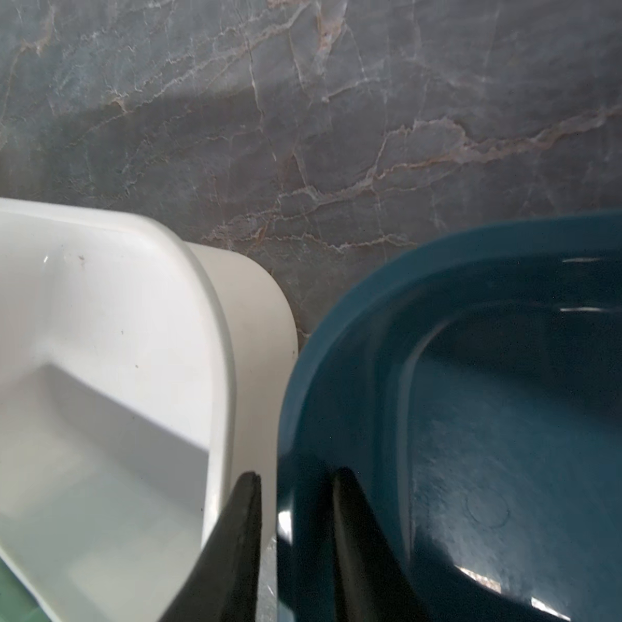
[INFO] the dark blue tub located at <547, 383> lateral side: Right
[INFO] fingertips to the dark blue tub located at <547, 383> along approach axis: 0.9 in
